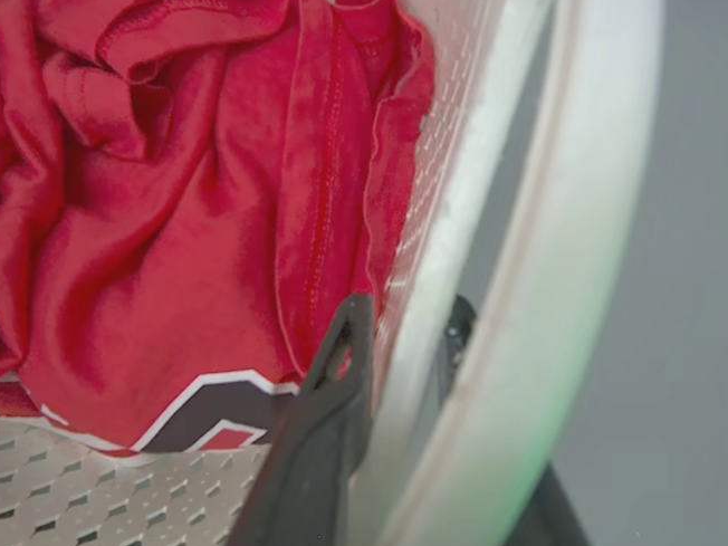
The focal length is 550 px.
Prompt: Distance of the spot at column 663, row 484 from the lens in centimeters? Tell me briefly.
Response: Depth: 40.1 centimeters.

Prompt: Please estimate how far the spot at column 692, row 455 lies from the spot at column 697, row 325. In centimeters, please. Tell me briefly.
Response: 10.0 centimeters or so.

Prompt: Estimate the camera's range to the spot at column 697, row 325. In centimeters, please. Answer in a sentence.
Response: It's 41.4 centimeters away.

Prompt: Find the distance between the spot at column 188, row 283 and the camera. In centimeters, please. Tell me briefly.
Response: Roughly 17.5 centimeters from the viewpoint.

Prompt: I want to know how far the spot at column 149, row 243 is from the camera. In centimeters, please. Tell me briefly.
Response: Maybe 18.2 centimeters.

